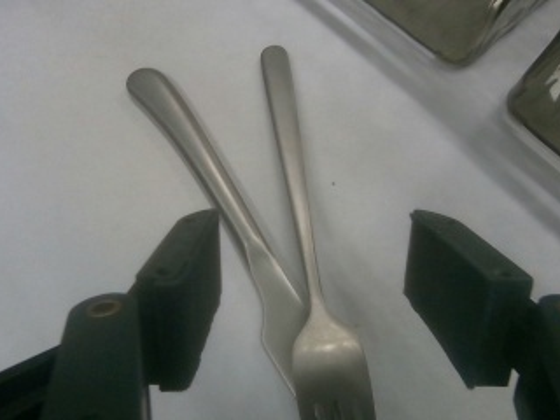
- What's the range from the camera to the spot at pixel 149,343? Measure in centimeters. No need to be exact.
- about 7 centimeters
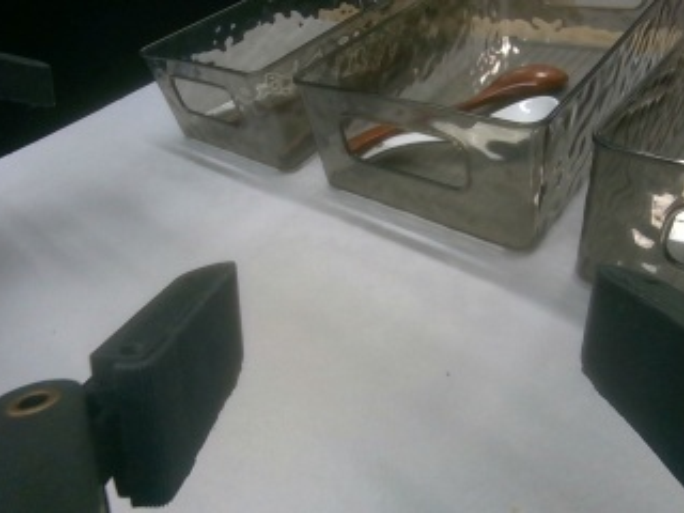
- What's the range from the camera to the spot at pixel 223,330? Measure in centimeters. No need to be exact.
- about 8 centimeters
